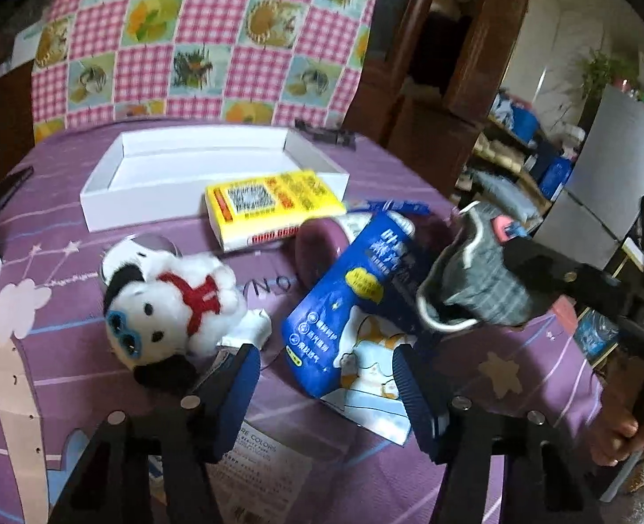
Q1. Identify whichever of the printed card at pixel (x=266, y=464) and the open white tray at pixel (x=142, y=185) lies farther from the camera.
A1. The more distant is the open white tray.

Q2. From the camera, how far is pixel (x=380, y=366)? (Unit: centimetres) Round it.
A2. Around 14 centimetres.

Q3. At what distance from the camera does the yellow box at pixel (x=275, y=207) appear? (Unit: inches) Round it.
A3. I'd say 8 inches.

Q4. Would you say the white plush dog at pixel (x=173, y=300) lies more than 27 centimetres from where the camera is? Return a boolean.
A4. false

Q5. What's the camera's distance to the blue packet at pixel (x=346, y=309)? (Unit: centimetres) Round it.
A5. 14 centimetres.

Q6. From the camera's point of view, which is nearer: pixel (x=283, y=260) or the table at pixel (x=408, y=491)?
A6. The table at pixel (x=408, y=491) is nearer the lens.

